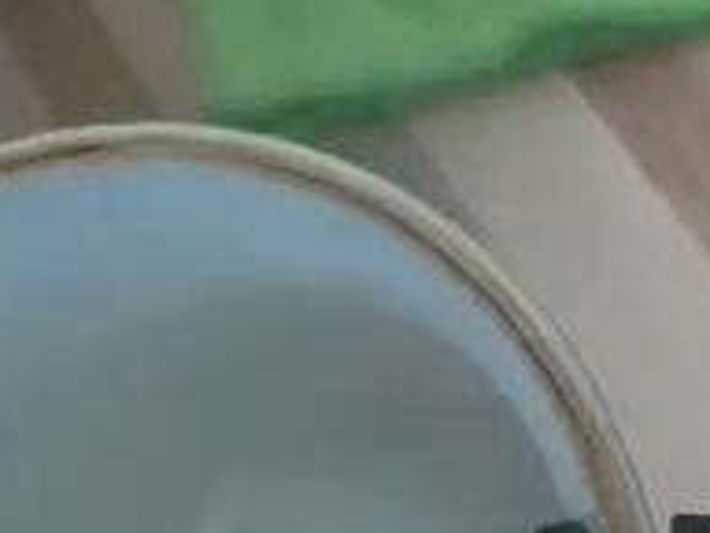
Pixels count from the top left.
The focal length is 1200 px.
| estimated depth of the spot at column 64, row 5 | 39.0 cm |
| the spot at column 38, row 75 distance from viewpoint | 38.5 cm |
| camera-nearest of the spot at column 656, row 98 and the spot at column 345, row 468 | the spot at column 345, row 468 |
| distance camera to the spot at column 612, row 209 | 31.8 cm |
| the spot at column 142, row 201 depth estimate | 11.5 cm |
